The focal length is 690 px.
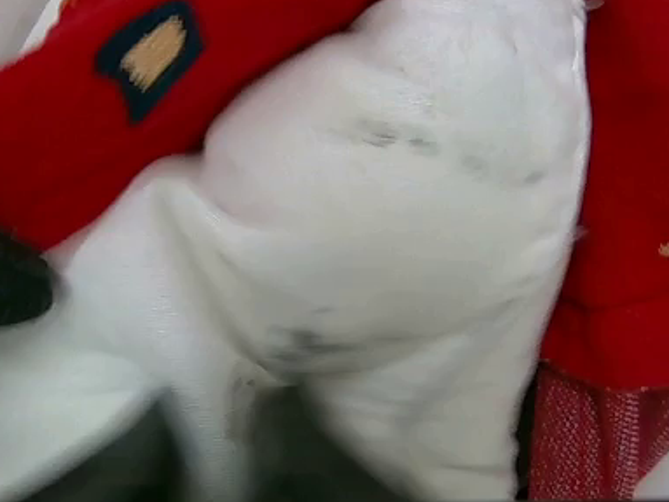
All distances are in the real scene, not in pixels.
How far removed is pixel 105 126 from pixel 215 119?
0.021 metres

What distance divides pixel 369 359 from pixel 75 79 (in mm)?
72

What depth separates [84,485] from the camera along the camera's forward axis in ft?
0.263

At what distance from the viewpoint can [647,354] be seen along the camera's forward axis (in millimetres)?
168

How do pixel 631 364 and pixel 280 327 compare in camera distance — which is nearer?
pixel 280 327

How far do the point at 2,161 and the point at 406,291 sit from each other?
7.5 cm

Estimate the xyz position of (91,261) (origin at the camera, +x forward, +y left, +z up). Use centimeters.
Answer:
(12.7, 4.6, -0.2)

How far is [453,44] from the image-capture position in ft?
0.402

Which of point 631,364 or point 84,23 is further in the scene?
point 631,364

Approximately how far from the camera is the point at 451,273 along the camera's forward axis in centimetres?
12.6

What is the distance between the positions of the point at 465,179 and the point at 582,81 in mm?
32

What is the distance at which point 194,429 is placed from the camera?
0.119 m

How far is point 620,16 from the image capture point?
0.151m

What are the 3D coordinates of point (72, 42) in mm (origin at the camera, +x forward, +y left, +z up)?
(114, 44, 35)

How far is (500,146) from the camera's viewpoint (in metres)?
0.127

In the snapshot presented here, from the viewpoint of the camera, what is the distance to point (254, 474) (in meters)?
0.121

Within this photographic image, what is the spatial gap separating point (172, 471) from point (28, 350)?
4.2 centimetres

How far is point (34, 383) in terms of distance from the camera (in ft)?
0.434

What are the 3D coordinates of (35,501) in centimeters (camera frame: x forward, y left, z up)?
(7.4, 3.4, -2.9)

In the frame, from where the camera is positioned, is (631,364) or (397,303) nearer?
(397,303)
